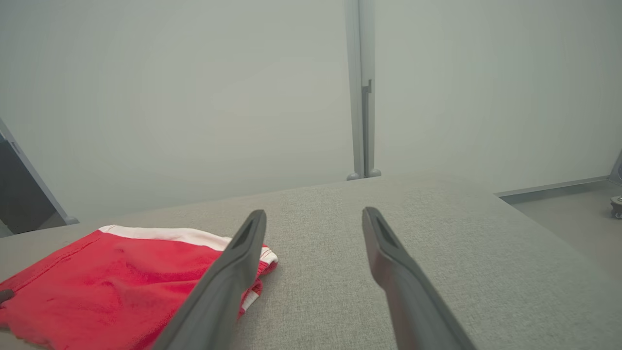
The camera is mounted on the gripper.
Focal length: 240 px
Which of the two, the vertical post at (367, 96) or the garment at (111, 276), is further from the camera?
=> the vertical post
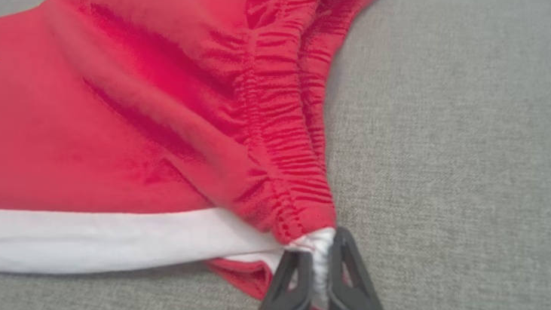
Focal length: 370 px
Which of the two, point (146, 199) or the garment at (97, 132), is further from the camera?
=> the garment at (97, 132)
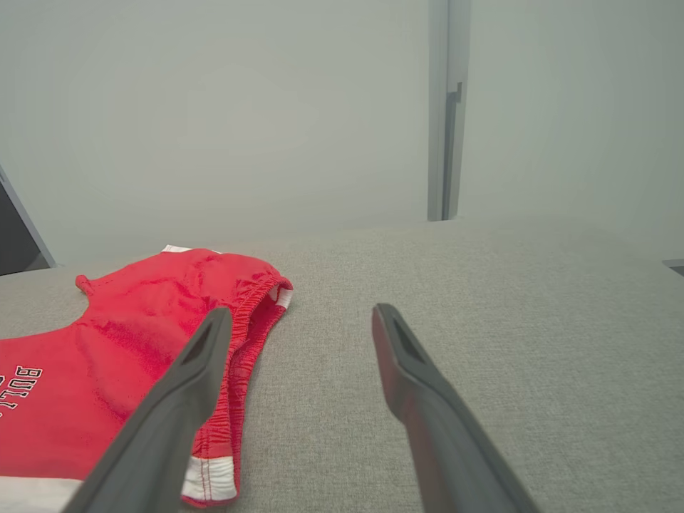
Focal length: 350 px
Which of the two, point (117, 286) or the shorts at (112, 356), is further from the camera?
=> point (117, 286)
